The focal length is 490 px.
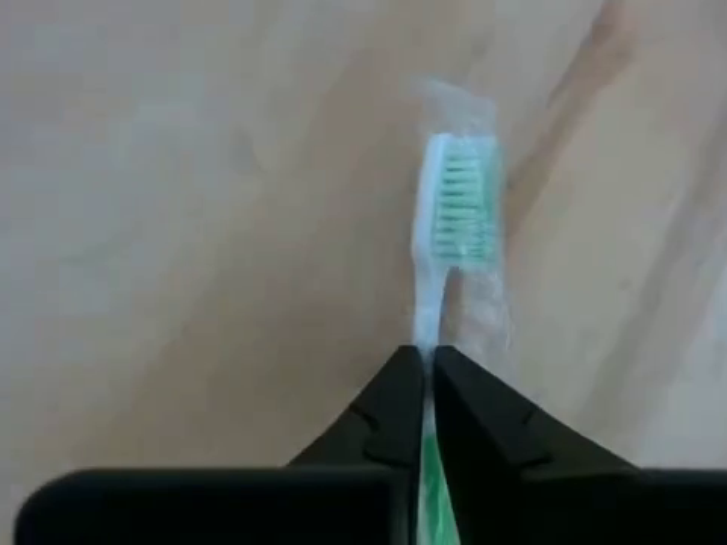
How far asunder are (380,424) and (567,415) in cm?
7.4

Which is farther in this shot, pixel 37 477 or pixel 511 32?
pixel 511 32

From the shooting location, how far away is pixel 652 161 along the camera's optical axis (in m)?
0.135

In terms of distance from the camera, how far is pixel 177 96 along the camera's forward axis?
10.8cm

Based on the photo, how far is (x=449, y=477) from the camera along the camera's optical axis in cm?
8.9

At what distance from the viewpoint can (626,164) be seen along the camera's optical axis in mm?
133

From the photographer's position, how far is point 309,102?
0.115 meters

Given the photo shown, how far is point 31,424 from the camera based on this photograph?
97 mm

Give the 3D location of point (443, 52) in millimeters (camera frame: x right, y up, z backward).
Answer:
(20, 56, -124)

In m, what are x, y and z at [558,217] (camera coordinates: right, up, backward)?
(0.051, 0.014, -0.127)

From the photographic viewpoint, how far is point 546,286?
12.5 centimetres

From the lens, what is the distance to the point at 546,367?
123 millimetres

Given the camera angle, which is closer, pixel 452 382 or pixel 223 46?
pixel 452 382

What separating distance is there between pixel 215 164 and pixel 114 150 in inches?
0.82

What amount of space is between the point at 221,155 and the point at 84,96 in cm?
3.0

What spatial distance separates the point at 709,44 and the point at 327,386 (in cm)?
15.0

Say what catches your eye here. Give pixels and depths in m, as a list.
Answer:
- wrapped toothbrush (461, 212): 0.118 m

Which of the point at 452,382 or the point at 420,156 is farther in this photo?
the point at 420,156
